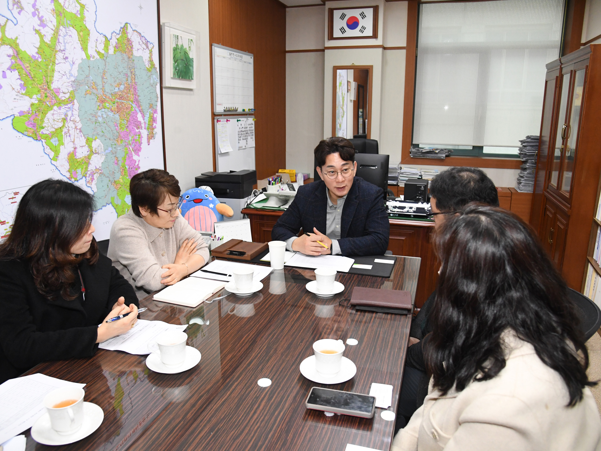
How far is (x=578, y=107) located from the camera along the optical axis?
3.35 m

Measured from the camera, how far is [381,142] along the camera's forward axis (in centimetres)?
567

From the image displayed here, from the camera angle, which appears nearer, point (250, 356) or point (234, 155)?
point (250, 356)

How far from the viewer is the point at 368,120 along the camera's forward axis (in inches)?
211

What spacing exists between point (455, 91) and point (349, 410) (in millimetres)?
5163

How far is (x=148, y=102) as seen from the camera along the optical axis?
2.94m

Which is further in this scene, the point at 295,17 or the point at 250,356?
the point at 295,17

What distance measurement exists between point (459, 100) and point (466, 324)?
5.08m

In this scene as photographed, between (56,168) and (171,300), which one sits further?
(56,168)

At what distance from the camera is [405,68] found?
213 inches

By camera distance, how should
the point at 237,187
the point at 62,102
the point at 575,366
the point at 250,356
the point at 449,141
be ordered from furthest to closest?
the point at 449,141 > the point at 237,187 > the point at 62,102 > the point at 250,356 > the point at 575,366

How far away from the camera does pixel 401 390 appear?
1370 mm

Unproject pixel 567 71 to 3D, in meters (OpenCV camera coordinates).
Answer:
(2.26, -1.31, 3.75)

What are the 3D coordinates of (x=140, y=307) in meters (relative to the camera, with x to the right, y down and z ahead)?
(-0.59, 0.30, 1.62)

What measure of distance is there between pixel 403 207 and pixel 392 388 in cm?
223

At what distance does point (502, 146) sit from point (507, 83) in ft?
2.40

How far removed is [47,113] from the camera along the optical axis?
2159mm

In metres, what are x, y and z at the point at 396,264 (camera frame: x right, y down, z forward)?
(0.46, 0.19, 2.12)

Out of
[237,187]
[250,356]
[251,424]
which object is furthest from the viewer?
[237,187]

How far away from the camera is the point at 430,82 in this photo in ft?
17.9

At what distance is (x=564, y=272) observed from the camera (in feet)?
11.3

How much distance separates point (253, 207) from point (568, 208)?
241 centimetres

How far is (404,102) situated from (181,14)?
3131mm
